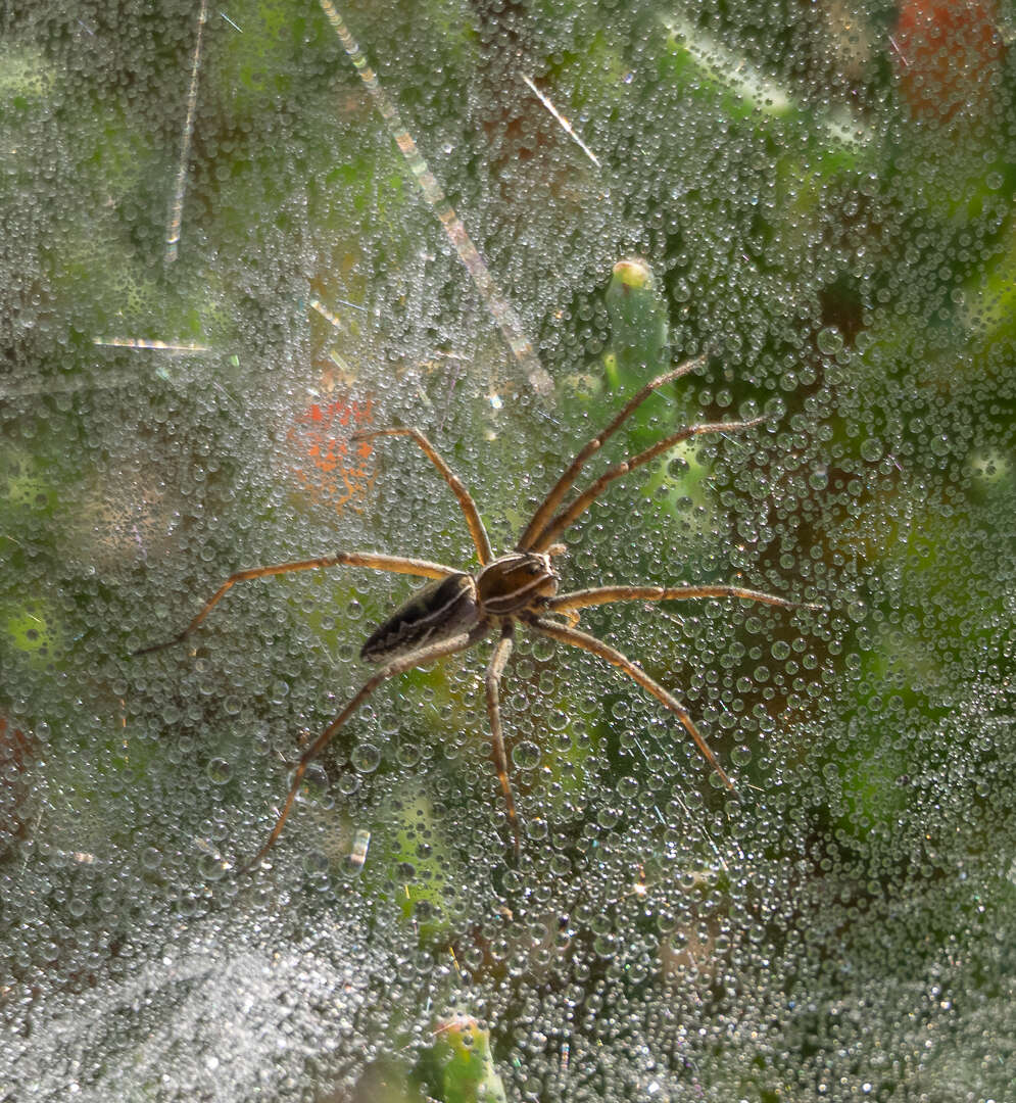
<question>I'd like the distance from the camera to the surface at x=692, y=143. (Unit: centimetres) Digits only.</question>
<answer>9.1</answer>
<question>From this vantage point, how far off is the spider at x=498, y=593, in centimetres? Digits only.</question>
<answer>8.1</answer>
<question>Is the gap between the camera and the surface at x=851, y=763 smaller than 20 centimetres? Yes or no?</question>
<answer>yes</answer>
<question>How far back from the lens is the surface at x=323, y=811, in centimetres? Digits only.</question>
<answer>8.5</answer>
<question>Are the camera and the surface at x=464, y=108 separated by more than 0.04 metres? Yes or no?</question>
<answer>yes</answer>
